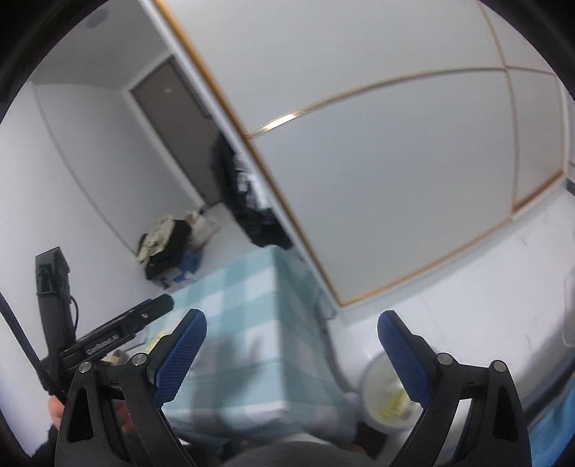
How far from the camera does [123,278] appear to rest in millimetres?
1175

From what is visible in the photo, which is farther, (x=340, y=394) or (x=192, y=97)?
(x=192, y=97)

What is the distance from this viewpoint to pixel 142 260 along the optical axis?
132.7 cm

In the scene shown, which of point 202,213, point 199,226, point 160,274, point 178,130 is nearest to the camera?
point 160,274

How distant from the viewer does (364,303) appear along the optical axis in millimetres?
676

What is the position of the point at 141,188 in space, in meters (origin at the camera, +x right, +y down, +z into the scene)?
(-1.411, -0.568, 1.657)

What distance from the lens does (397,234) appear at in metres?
0.526

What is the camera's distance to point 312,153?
0.386 metres

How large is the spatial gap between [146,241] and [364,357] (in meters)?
1.521

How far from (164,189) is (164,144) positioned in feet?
2.110

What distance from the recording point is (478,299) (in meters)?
0.541

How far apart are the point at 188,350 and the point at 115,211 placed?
1.796m

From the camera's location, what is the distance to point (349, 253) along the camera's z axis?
1.791 feet

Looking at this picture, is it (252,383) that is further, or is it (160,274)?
(160,274)

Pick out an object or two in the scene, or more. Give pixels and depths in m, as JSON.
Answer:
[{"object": "table", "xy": [248, 298], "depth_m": 0.441}]

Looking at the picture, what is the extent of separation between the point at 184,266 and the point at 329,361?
1.274 meters

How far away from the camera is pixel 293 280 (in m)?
0.572

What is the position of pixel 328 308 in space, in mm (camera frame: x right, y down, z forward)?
(123, 206, 743)
